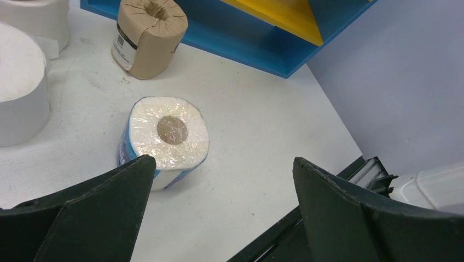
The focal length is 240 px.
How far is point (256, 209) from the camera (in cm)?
44.6
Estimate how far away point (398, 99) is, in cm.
65.8
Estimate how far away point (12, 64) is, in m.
0.246
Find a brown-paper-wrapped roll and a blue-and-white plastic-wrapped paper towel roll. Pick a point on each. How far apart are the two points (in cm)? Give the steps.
Brown-paper-wrapped roll: at (152, 24), depth ≈ 35.4 cm
Blue-and-white plastic-wrapped paper towel roll: at (164, 134), depth ≈ 29.1 cm
Gap in the image plane ≈ 16.9 cm
Depth gap = 35.4 - 29.1 = 6.3 cm
Straight-line distance = √(gap in the image plane² + depth gap²) = √(16.9² + 6.3²) = 18.0 cm
